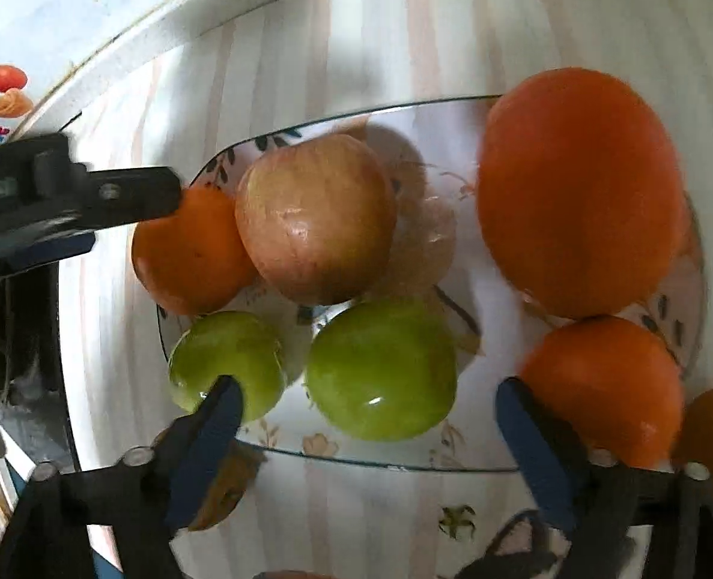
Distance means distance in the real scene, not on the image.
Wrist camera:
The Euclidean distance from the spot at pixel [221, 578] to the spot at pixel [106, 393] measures 7.3 inches.
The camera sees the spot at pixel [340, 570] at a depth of 7.4 inches.
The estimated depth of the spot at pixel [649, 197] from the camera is 2.9 inches.
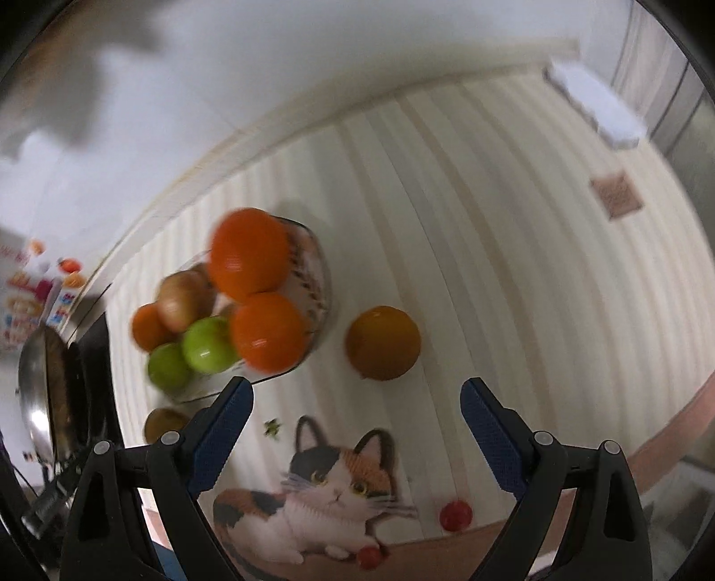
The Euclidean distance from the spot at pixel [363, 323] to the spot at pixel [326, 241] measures 4.2 inches.
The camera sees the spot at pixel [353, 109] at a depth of 11.1 inches.
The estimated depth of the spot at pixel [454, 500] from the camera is 7.1 inches.
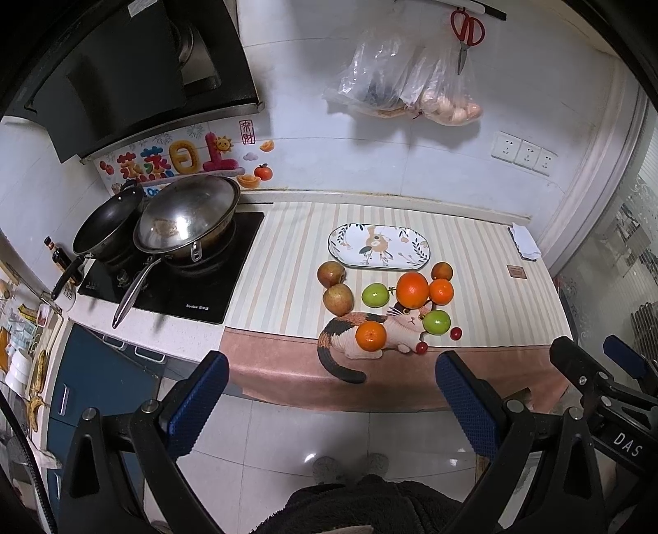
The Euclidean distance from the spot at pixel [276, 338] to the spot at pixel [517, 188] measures 34.5 inches.
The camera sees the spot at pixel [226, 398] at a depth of 43.6 inches.
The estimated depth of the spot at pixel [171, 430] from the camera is 2.4 inches.
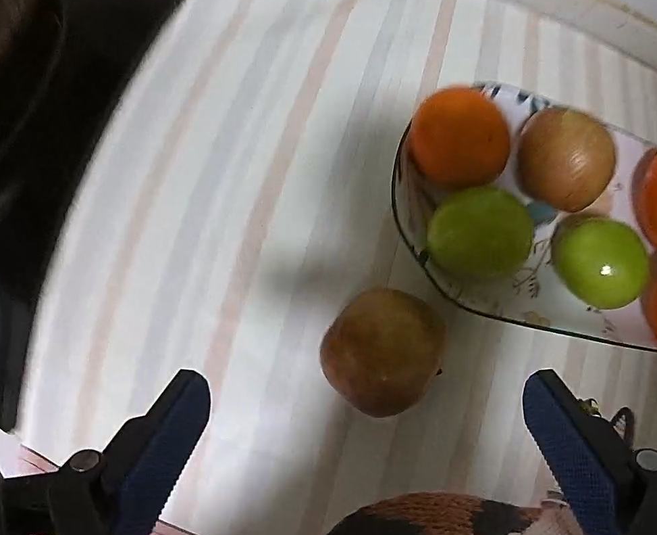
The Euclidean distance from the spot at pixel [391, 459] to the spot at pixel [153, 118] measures 12.1 inches.
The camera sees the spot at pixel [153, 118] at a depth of 11.8 inches.
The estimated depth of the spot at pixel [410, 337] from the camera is 7.9 inches.
